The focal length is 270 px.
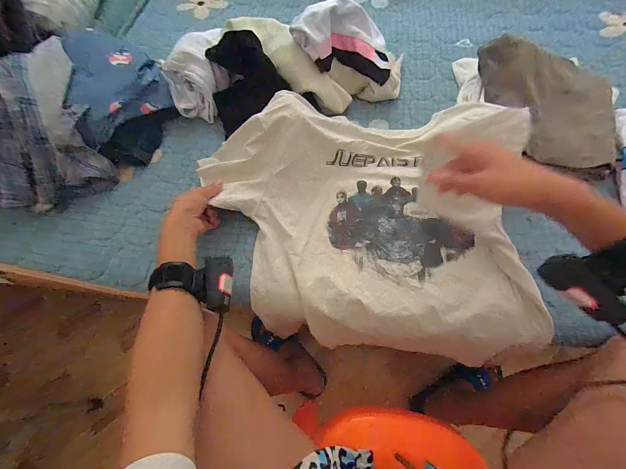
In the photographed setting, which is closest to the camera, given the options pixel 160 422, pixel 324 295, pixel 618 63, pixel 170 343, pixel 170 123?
pixel 160 422

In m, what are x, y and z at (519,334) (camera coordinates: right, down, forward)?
(0.325, 0.157, 0.418)

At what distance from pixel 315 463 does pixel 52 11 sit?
986 mm

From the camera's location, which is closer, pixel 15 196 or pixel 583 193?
pixel 583 193

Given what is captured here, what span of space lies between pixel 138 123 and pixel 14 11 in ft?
0.889

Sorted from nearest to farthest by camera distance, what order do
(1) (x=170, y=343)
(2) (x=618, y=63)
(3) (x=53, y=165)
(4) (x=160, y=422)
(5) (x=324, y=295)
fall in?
(4) (x=160, y=422) → (1) (x=170, y=343) → (5) (x=324, y=295) → (3) (x=53, y=165) → (2) (x=618, y=63)

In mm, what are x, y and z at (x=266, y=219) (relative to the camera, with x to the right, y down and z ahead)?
(-83, -28, 479)

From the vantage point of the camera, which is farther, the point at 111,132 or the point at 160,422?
the point at 111,132

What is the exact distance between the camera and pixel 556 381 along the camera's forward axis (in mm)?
429

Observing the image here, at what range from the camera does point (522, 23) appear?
0.730 m

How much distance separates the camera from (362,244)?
477 mm

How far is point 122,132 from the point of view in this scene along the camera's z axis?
533 millimetres

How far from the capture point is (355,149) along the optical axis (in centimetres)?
53.0

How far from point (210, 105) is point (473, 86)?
0.567 m

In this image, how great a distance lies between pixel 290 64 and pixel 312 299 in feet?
1.548

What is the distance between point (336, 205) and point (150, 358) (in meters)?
0.367

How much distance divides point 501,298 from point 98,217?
28.50 inches

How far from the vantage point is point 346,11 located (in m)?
0.548

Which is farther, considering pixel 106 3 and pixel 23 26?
pixel 106 3

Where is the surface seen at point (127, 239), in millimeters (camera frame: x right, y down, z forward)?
(-349, 9, 502)

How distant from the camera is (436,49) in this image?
69.5 centimetres

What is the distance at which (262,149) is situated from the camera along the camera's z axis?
19.07 inches

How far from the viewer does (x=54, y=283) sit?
0.483m
